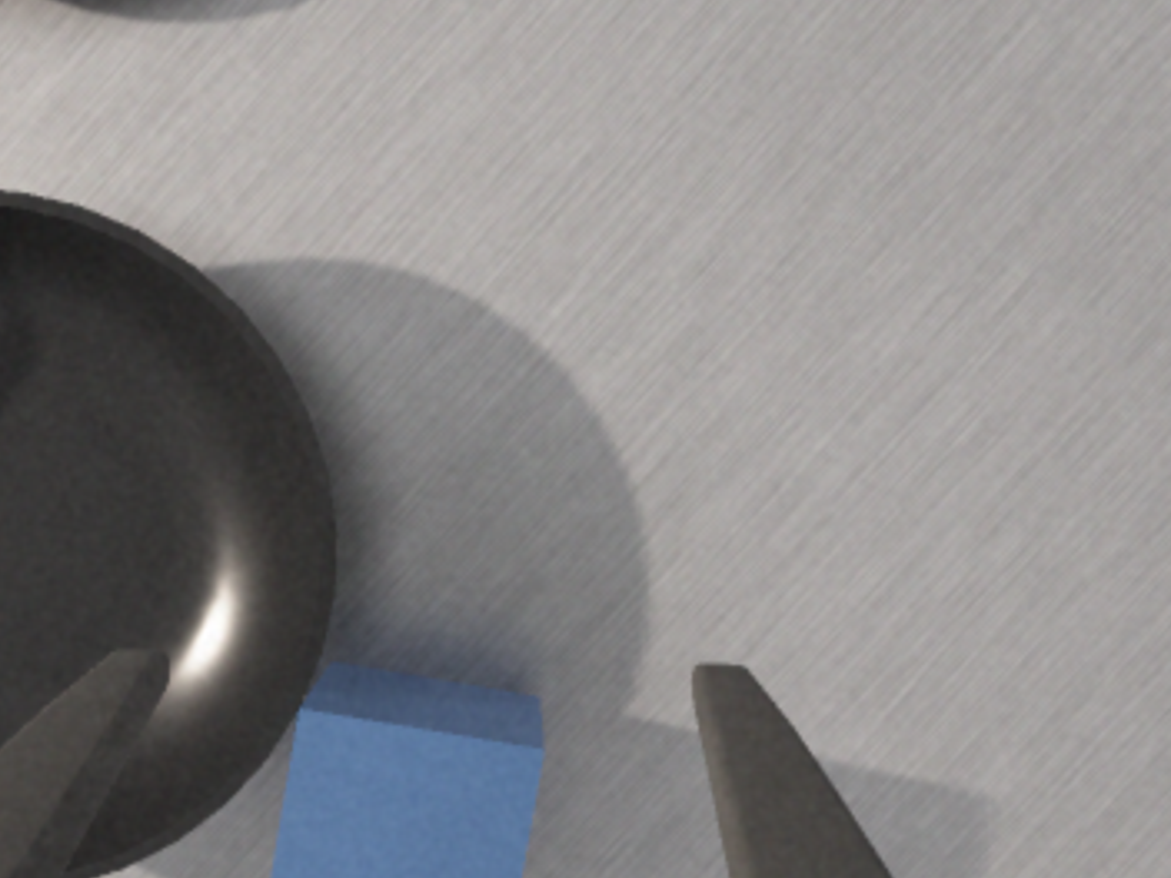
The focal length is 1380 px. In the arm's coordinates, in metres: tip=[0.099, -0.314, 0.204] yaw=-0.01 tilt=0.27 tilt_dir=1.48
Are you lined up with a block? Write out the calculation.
Block: pixel (404, 823)
Where the gripper would land: (461, 571)
Gap right in the image ≈ -0.009 m
Gap up in the image ≈ -0.041 m
Image right, in the arm's axes = (cos(yaw), sin(yaw)) = (cos(-0.01), sin(-0.01)) = (1.000, -0.010)
Image up, in the arm's axes = (-sin(yaw), cos(yaw)) = (0.010, 1.000)
Move = gap right · image right + gap up · image up = -0.009 · (1.000, -0.010) + (-0.041) · (0.010, 1.000) = (-0.009, -0.041) m
New position = tip + move = (0.099, -0.314) + (-0.009, -0.041) = (0.090, -0.355) m
Distance to move = √((-0.009)² + (-0.041)²) = 0.042 m
Lined up (within 0.02 m)? 0.042 ≥ 0.02, so no
